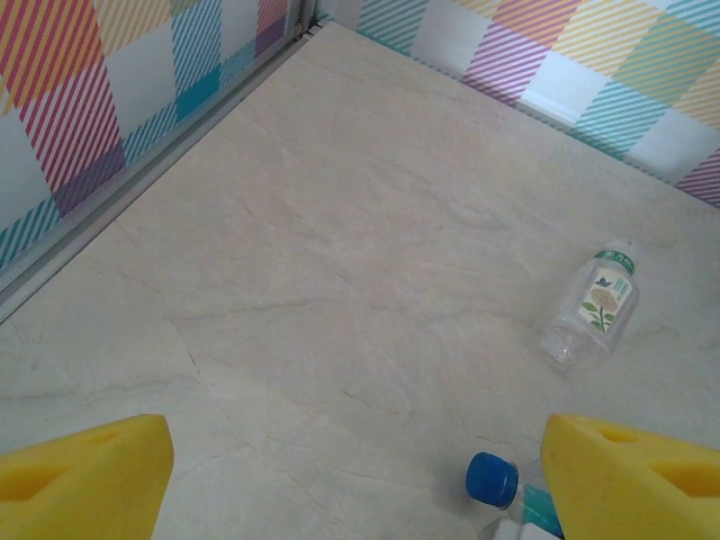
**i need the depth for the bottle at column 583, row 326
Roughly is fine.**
353 millimeters.

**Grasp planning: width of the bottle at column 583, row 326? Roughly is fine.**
57 millimeters.

